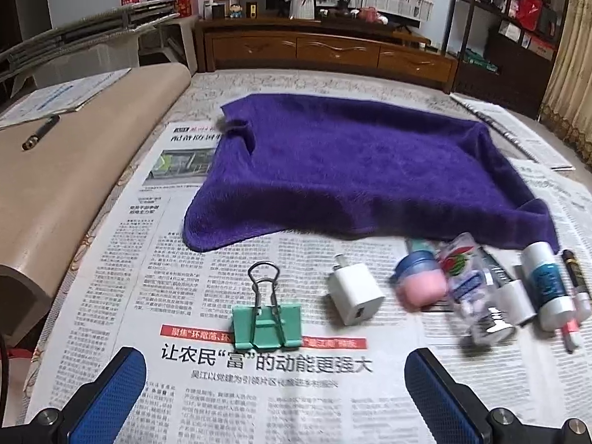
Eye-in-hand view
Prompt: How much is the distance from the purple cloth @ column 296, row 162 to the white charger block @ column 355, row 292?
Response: Approximately 176 mm

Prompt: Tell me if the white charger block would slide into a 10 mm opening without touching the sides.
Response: No

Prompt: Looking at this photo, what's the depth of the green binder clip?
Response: Approximately 183 mm

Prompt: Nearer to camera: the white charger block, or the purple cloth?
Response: The white charger block

